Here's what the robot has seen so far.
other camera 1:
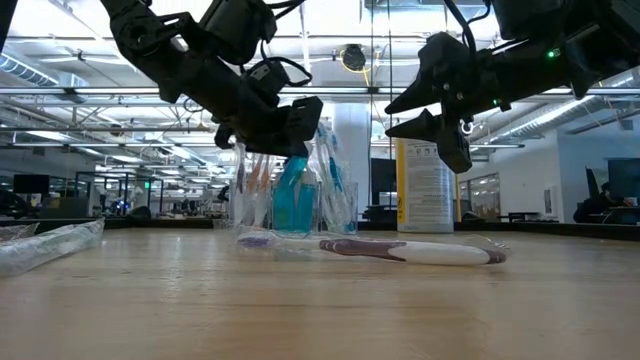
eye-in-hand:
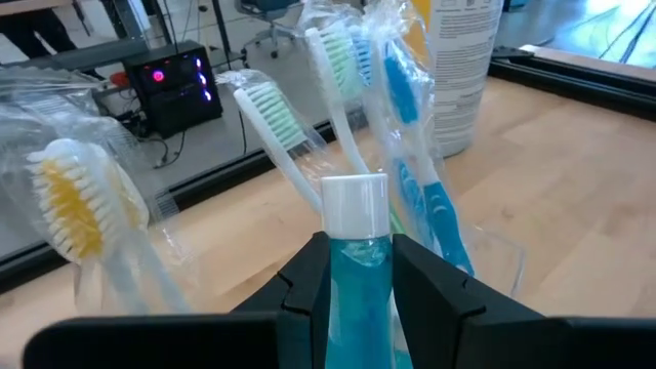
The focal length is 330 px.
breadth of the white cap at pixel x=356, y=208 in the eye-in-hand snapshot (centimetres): 2
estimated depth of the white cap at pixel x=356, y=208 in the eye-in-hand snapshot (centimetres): 10
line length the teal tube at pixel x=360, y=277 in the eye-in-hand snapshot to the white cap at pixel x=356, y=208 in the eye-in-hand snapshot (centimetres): 2
